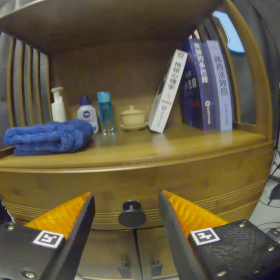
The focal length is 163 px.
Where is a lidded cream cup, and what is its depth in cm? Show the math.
Location: (133, 117)
Edges: (121, 118), (146, 118)
Apparent span = 146 - 121 = 25 px
Physical span ~ 7.2 cm
Distance from the camera = focal length * physical span / apparent span = 163 * 7.2 / 25 = 46.9 cm
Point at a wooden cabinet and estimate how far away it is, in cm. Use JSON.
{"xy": [44, 190], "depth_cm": 22.0}
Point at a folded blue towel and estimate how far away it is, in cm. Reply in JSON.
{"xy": [49, 137], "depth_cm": 27.5}
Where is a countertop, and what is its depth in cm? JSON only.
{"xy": [153, 145], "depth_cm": 28.5}
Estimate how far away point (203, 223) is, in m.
0.083
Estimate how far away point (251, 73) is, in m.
0.225
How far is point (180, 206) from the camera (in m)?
0.114
